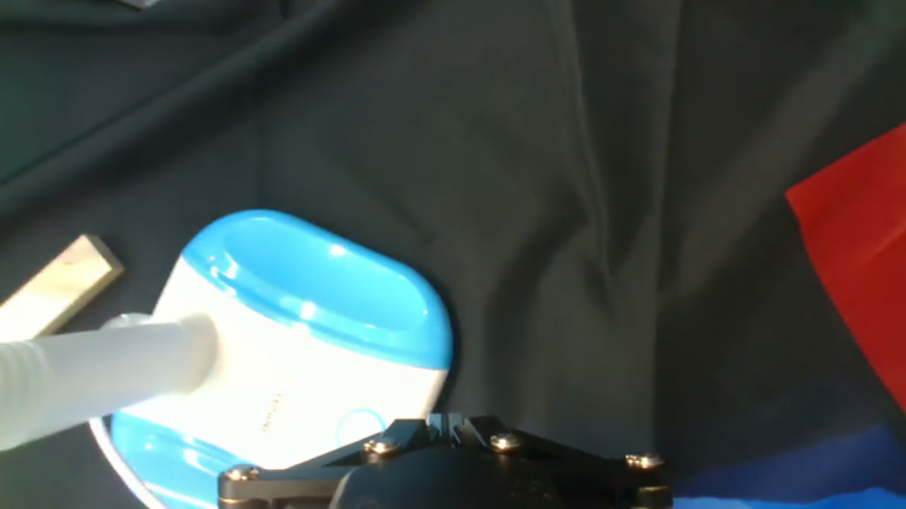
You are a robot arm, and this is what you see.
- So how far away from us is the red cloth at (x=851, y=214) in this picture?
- Maybe 34.9 cm.
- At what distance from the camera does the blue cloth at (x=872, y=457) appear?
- Maybe 34.1 cm.
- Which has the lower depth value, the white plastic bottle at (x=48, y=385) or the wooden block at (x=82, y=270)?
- The nearer one is the white plastic bottle.
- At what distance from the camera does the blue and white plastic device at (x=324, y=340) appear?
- 32.7 cm.
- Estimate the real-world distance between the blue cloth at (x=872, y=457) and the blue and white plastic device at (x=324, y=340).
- About 29.7 cm apart.
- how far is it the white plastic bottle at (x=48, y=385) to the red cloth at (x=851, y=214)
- Somewhere around 38.0 cm.
